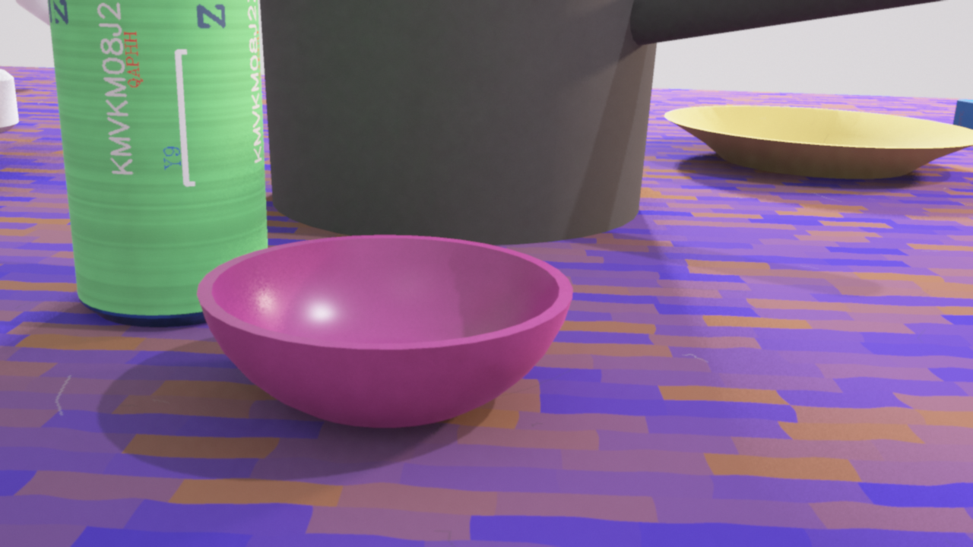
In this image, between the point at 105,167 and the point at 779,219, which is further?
the point at 779,219

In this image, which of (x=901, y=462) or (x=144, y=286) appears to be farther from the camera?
(x=144, y=286)

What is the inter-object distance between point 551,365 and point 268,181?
0.825 ft

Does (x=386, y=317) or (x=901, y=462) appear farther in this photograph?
(x=386, y=317)

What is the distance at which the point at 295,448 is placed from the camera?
187mm

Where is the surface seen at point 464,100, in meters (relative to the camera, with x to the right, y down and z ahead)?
(-0.008, -0.061, 0.325)

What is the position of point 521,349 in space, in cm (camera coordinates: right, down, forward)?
(0.7, 1.5, 18.1)

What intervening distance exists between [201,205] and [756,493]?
0.15 m

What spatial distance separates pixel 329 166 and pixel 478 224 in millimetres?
61

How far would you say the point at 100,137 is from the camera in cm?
23.2

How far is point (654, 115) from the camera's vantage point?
745 millimetres

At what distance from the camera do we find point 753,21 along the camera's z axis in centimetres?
32.6

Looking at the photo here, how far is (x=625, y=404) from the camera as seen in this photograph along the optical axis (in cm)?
21.2

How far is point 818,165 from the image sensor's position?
0.49m

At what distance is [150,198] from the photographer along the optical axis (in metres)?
0.24

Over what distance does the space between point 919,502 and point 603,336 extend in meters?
0.10

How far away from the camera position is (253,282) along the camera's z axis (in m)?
0.22

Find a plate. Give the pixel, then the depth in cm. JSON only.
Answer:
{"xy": [824, 133], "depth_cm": 60.3}
